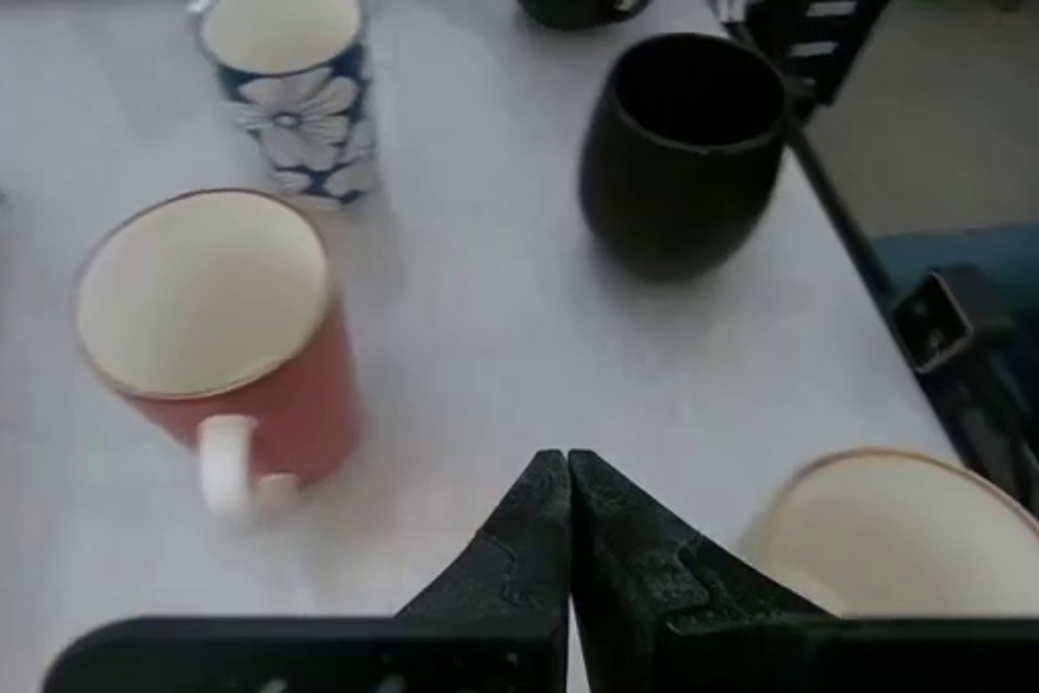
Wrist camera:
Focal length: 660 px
**Which way would a fan aimed from the whitish coffee mug at [891, 537] at the orange mug at [206, 304] push the air, right or left as seen by the camera?**
left

**If objects were handed over in order from the top of the image to the bottom, which of the orange mug at [206, 304] or the whitish coffee mug at [891, 537] would be handed over last?**
the whitish coffee mug

**Seen from the reverse side of a transparent slide of this photo, which side of the whitish coffee mug at [891, 537] is the orange mug at [206, 304] on: right or left?**
right

